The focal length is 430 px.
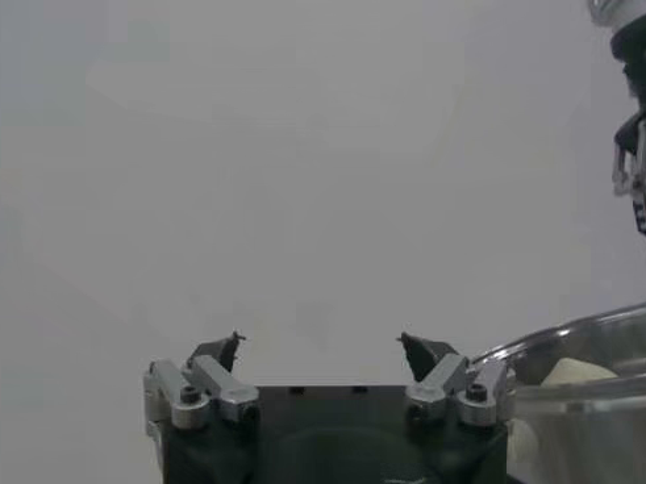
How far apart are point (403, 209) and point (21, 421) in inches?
24.05

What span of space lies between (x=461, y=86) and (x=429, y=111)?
73mm

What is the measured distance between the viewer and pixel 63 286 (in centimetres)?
56.8

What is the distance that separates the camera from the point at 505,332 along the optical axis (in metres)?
0.697

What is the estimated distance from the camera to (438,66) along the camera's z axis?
0.723m

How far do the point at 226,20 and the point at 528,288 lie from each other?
0.635 m

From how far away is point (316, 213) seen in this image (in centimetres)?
65.8

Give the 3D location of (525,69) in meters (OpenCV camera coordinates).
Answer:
(0.344, -0.294, 0.754)

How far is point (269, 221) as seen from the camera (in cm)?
64.1

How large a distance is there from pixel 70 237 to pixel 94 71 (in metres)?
0.240

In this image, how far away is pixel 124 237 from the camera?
592 millimetres

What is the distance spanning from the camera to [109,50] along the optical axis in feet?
1.997

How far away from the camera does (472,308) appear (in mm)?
693

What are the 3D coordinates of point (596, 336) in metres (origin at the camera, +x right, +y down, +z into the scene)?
(0.293, 0.101, 0.477)

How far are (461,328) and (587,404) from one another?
41.9cm

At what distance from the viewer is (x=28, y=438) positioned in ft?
1.756

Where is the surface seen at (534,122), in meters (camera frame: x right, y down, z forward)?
(0.356, -0.201, 0.748)

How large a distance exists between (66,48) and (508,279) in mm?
754
